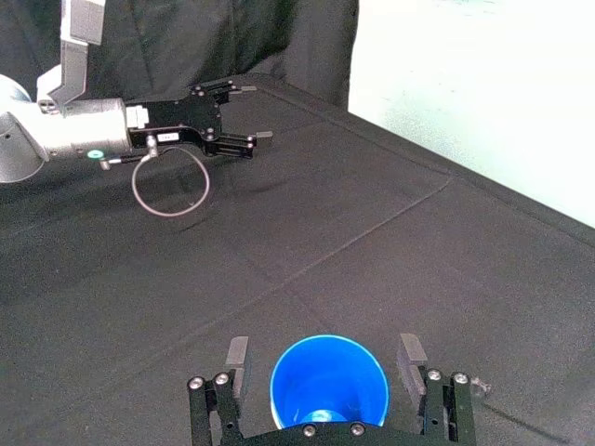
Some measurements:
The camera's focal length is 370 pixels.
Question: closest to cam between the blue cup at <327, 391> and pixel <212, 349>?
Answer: The blue cup at <327, 391>

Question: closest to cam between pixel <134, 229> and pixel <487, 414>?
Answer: Pixel <487, 414>

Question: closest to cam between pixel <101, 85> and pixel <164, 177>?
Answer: Pixel <164, 177>

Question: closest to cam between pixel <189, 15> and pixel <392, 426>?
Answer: Pixel <392, 426>

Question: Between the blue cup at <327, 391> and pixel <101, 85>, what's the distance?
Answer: ~758 millimetres

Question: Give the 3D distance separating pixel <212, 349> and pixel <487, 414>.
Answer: ~225 millimetres

